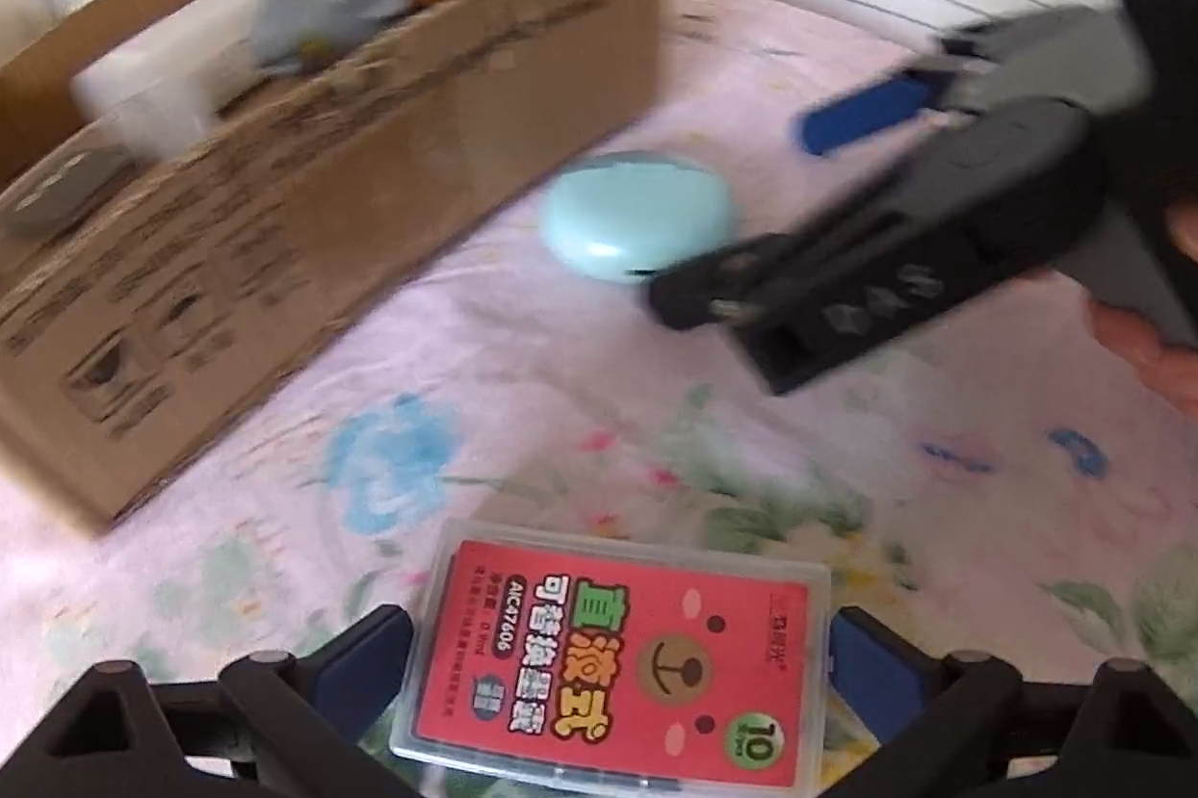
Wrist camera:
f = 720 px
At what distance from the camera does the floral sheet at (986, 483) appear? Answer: 176 mm
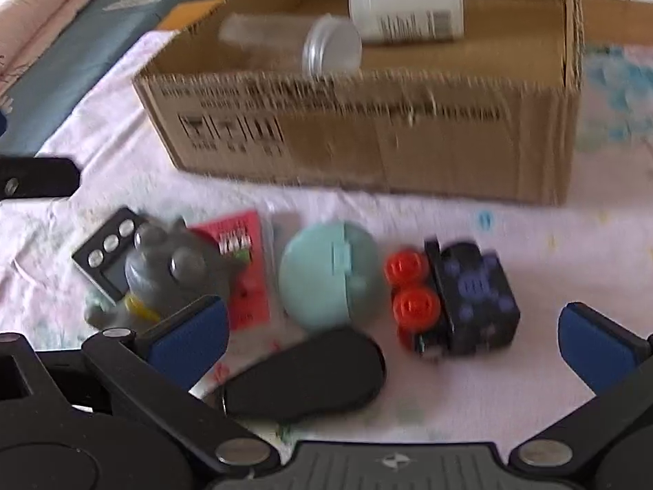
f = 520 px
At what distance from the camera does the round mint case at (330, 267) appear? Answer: 234 mm
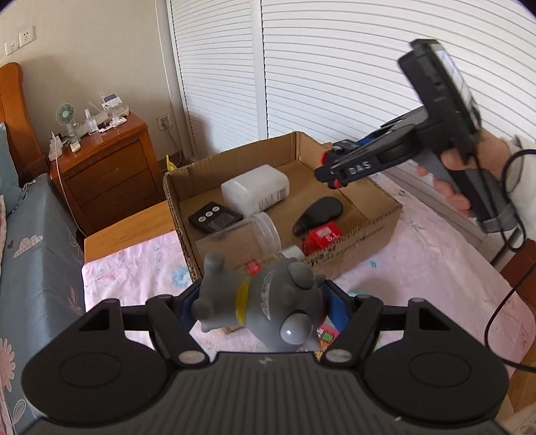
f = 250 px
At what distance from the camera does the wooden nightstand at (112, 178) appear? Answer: 931 mm
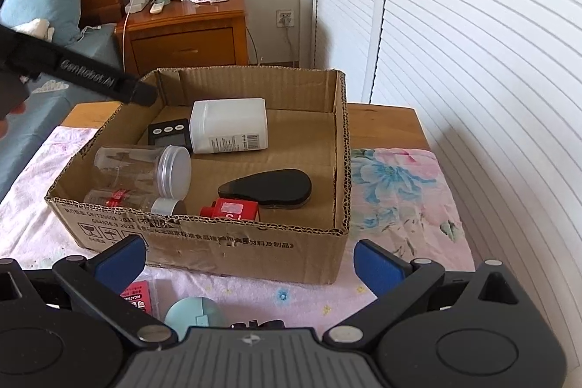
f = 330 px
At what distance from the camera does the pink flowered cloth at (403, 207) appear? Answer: 302 mm
